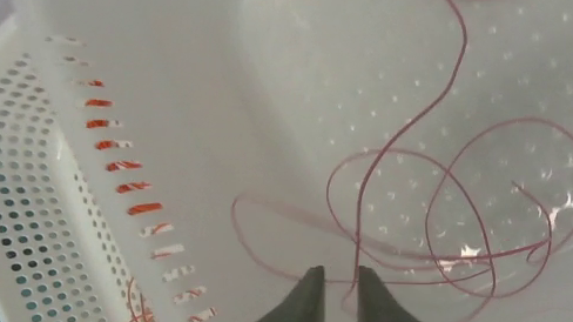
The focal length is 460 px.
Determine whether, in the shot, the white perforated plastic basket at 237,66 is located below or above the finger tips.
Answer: In the shot, the white perforated plastic basket at 237,66 is above the finger tips.
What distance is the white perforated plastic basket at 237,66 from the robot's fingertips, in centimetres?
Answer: My estimate: 23.2 centimetres.
